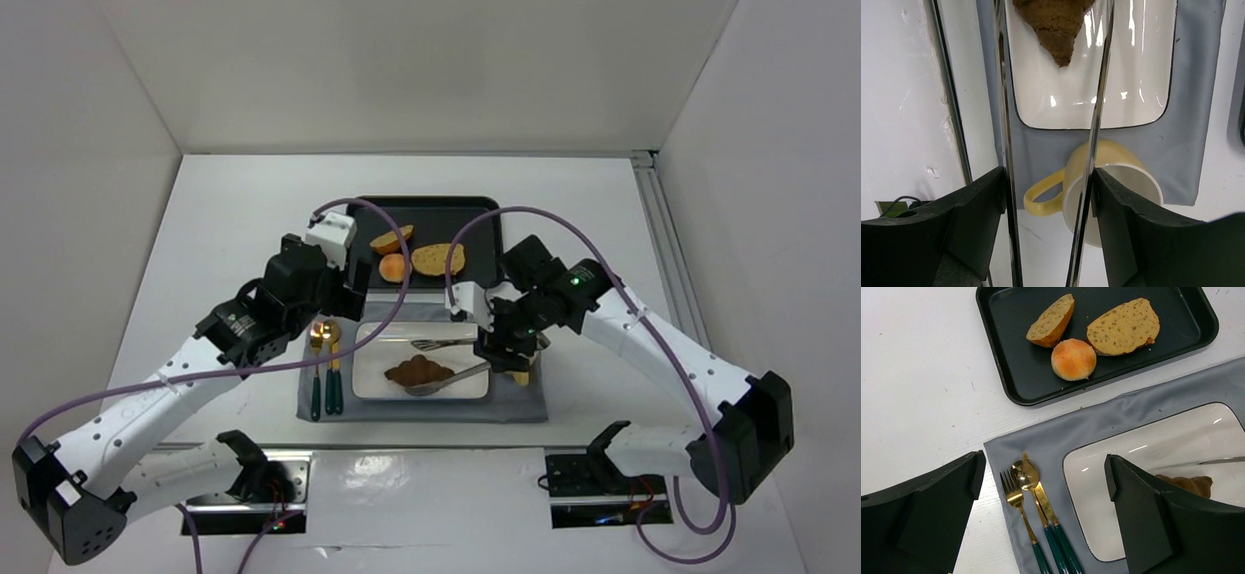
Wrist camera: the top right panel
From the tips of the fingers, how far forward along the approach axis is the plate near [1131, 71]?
Roughly 12.1 cm.
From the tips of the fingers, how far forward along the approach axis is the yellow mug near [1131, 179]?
Roughly 4.1 cm.
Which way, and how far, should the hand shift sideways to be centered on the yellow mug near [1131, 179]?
Just about 7.8 cm right.
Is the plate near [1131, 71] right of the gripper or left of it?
Pretty sure it's right.
